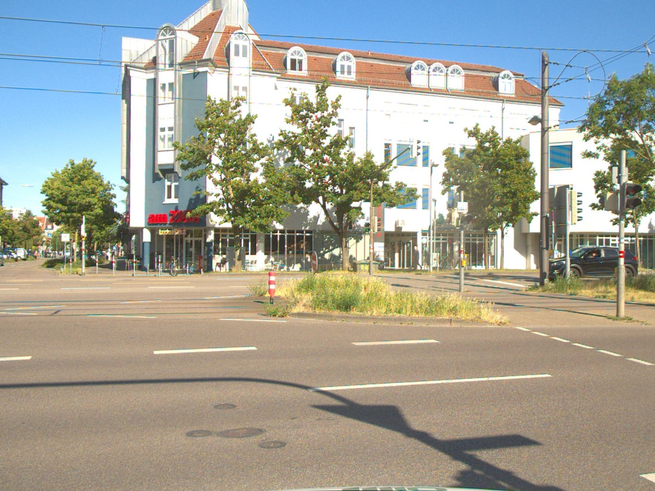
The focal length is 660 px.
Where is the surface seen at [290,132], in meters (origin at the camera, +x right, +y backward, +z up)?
(-2.76, -49.94, 8.11)

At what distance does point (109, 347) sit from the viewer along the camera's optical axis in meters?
9.98

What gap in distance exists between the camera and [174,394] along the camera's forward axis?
6.86 meters

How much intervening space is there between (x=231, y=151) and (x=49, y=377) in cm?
3129

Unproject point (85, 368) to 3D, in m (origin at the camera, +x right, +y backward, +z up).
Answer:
(-2.98, -8.34, -1.44)

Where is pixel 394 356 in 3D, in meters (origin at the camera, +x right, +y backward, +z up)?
(0.93, -9.06, -1.46)

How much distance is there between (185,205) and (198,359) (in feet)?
127

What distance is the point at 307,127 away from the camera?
5033 centimetres

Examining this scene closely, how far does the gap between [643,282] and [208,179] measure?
3069cm

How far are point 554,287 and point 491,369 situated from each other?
52.0 ft

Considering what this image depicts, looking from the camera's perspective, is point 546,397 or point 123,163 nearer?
point 546,397

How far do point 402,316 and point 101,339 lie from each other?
18.2 ft

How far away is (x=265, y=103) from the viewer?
1905 inches

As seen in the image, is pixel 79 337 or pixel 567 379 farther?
pixel 79 337

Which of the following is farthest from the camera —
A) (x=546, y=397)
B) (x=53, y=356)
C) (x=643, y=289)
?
(x=643, y=289)

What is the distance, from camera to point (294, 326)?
40.6 ft

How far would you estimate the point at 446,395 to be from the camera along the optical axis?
22.4ft

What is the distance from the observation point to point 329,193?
42506 millimetres

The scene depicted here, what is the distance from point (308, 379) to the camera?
753 centimetres

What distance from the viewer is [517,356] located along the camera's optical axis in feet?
30.0

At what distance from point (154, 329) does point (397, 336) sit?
437cm

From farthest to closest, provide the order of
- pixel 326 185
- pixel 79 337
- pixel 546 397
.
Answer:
pixel 326 185, pixel 79 337, pixel 546 397

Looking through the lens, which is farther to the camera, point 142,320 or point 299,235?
point 299,235
